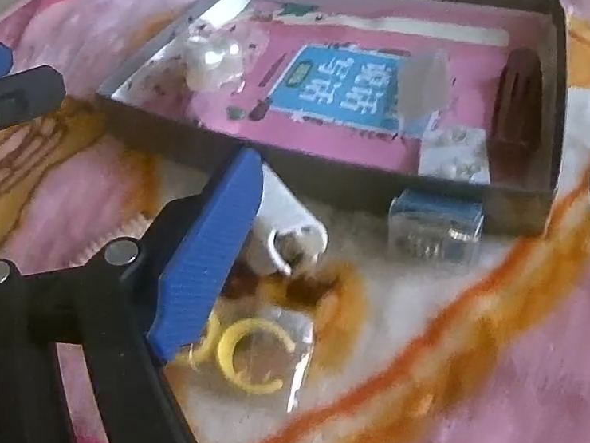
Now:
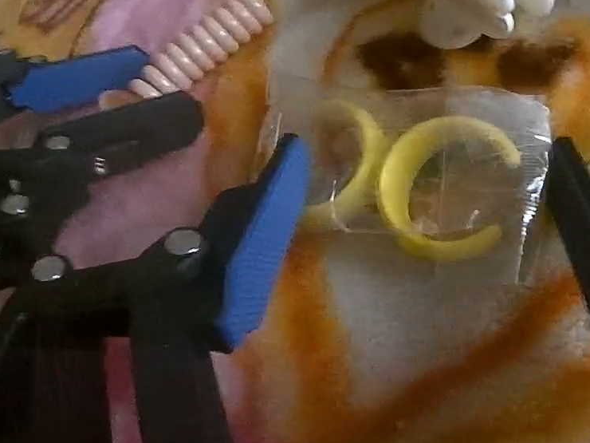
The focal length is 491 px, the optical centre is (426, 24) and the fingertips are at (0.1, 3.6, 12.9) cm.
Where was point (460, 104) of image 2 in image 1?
[263, 312]
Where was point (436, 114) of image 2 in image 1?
[249, 316]
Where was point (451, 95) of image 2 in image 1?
[259, 305]
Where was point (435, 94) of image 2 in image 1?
[250, 302]
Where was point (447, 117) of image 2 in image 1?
[255, 319]
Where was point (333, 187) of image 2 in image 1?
[191, 347]
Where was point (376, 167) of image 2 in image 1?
[215, 341]
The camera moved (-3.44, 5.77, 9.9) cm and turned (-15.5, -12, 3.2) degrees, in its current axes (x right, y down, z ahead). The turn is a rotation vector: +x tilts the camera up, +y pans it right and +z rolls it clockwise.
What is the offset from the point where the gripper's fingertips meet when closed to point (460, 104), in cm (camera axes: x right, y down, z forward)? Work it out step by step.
In image 1: (263, 312)
Lens distortion: too large to triangulate
Depth by eye ≈ 12.4 cm
Right of the camera = (x - centre x) × depth / focal length = (460 - 426) × 12.4 / 491 = 0.9 cm
Down from the camera = (y - centre y) × depth / focal length = (104 - 24) × 12.4 / 491 = 2.0 cm
Offset = (right, down, depth) - fingertips = (0.9, 2.0, 12.4) - (0.1, 3.6, 12.9) = (0.8, -1.6, -0.5) cm
Is that point where the fingertips would close? maybe
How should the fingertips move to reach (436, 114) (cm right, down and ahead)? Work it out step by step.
In image 1: (249, 316)
Lens distortion: too large to triangulate
Depth by eye ≈ 12.2 cm
Right of the camera = (x - centre x) × depth / focal length = (436 - 426) × 12.2 / 491 = 0.2 cm
Down from the camera = (y - centre y) × depth / focal length = (114 - 24) × 12.2 / 491 = 2.2 cm
Offset = (right, down, depth) - fingertips = (0.2, 2.2, 12.2) - (0.1, 3.6, 12.9) = (0.1, -1.4, -0.7) cm
Is that point where the fingertips would close? maybe
